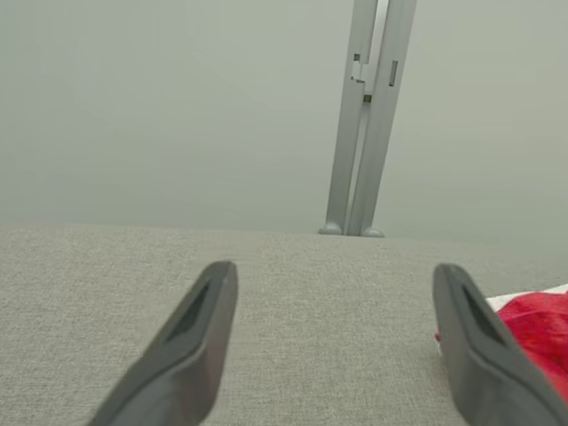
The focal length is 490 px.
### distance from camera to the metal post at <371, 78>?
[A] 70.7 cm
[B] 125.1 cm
[A] 70.7 cm

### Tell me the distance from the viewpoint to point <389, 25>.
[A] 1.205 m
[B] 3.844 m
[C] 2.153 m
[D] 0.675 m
[D] 0.675 m

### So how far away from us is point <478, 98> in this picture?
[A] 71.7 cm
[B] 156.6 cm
[A] 71.7 cm

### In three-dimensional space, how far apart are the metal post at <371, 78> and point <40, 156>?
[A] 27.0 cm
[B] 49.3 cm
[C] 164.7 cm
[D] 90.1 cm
[B] 49.3 cm

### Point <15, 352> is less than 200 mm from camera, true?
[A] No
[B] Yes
[A] No

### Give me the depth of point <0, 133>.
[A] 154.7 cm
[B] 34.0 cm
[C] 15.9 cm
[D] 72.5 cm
[D] 72.5 cm

